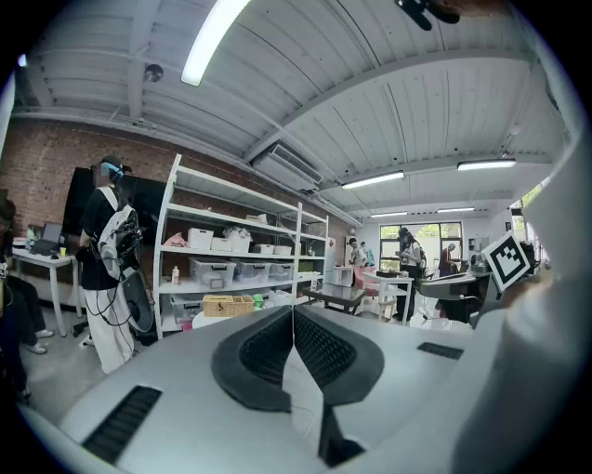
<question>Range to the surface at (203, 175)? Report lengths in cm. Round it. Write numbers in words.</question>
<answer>One hundred thirty-one centimetres.</answer>
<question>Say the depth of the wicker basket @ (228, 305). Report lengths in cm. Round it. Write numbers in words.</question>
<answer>Seventy-two centimetres.</answer>
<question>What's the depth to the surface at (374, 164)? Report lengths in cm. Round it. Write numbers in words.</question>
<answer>Two hundred thirty-seven centimetres.</answer>
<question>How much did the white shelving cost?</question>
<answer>Can't tell from the photo.</answer>
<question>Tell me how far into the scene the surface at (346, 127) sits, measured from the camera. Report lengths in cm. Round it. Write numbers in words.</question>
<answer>One hundred sixty-four centimetres.</answer>
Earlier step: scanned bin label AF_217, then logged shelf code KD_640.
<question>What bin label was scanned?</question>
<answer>The scanned bin label was AF_217.</answer>
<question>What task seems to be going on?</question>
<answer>The gripper is being moved through a busy workroom with its jaws empty, but no specific task is clear.</answer>
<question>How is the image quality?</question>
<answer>Fisheye distortion with dark corners, slightly soft.</answer>
